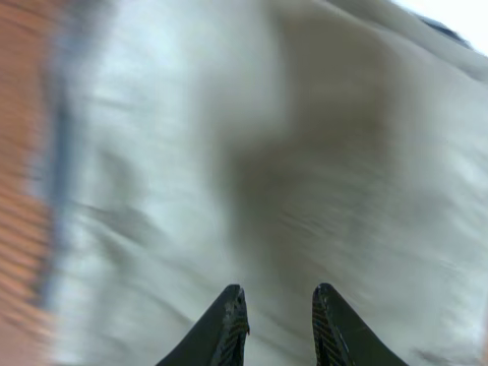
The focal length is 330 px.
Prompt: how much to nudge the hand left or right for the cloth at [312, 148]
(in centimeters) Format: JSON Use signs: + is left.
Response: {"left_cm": -2.6}

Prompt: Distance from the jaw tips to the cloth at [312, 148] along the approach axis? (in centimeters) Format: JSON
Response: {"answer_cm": 17.8}

